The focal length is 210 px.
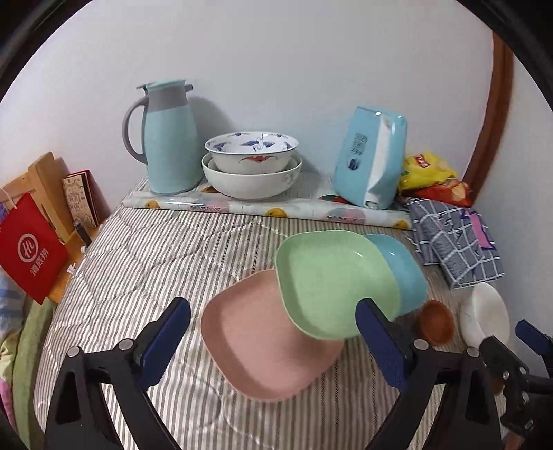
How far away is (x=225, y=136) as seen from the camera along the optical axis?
0.423 m

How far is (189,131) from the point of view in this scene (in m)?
0.363

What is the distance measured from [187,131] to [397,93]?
0.485 m

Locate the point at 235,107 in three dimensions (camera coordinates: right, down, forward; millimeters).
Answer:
(-85, -305, 410)

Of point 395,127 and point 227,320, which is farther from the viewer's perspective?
point 395,127

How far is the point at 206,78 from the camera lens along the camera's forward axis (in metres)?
0.355

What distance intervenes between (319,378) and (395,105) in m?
0.566

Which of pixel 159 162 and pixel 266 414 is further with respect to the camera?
pixel 159 162

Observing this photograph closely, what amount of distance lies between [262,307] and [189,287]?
107mm

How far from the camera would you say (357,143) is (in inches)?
13.64

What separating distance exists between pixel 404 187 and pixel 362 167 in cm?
14.6

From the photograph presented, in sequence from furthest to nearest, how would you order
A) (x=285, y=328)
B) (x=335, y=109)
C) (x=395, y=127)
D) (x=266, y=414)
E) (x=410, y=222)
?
(x=335, y=109)
(x=410, y=222)
(x=395, y=127)
(x=285, y=328)
(x=266, y=414)

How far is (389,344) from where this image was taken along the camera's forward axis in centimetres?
6.9

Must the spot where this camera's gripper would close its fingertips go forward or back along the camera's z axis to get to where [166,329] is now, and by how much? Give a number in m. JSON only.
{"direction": "back", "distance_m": 0.051}

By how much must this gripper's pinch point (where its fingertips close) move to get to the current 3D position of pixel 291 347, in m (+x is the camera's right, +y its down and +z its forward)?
(0.022, 0.086, 0.089)

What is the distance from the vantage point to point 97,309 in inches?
8.93

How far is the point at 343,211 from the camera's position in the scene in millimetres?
366

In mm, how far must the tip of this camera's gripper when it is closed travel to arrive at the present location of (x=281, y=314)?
129

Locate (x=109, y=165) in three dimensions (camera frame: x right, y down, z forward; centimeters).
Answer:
(-51.9, -24.0, 49.2)

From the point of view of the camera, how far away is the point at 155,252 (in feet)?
1.022

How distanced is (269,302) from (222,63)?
48.1 cm

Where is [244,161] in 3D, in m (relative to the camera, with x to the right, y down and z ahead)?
(-0.046, -0.130, 0.326)

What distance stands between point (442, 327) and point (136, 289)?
45.6 centimetres

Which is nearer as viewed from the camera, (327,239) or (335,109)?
(327,239)

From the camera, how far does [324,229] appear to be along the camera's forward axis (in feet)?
1.209

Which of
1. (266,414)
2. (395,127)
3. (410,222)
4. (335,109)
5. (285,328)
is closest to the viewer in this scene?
(266,414)

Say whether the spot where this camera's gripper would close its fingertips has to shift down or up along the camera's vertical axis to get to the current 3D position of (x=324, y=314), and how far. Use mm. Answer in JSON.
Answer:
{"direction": "down", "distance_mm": 45}
